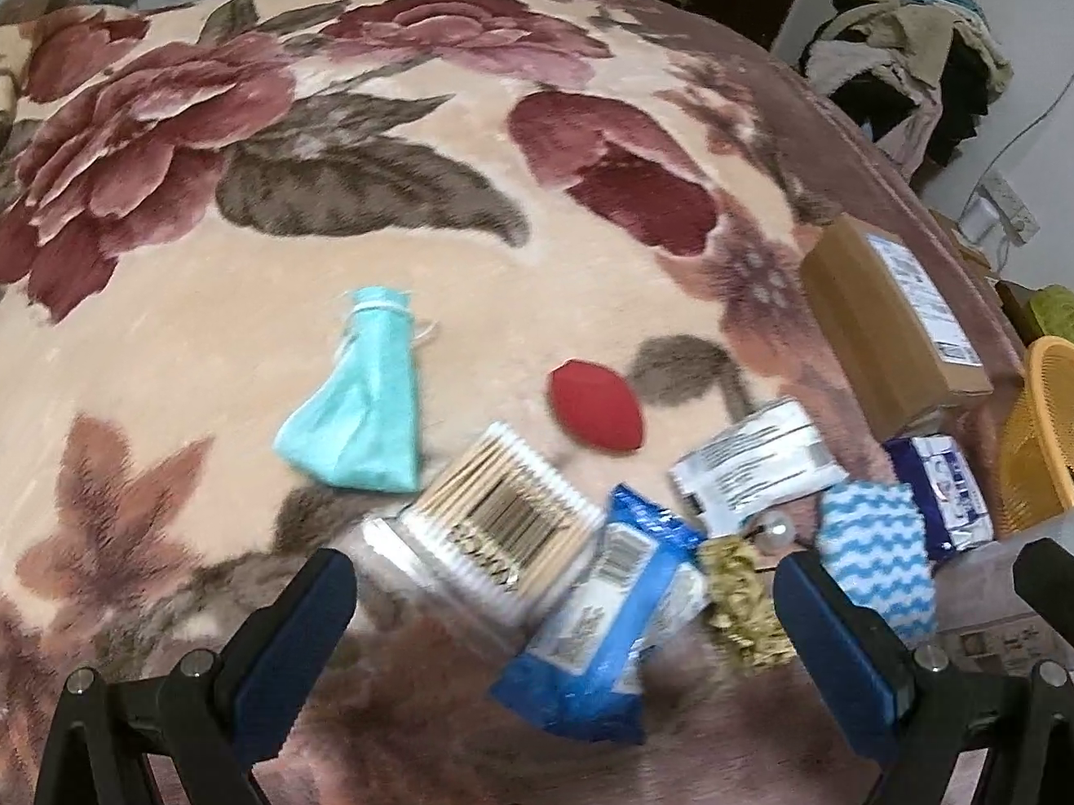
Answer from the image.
Operator: Tell me whether the blue wipes packet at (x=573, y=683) needs to go down or up in the image to reach the teal face mask.
Robot: up
Operator: Would a 2 centimetres gap between the fingers be too small for the red makeup sponge?
Robot: Yes
Operator: relative to the teal face mask, is the blue wipes packet left or right in the picture?
Robot: right
Operator: Someone wants to drag the teal face mask to the red makeup sponge. Do they drag it right or left in the picture?
Robot: right
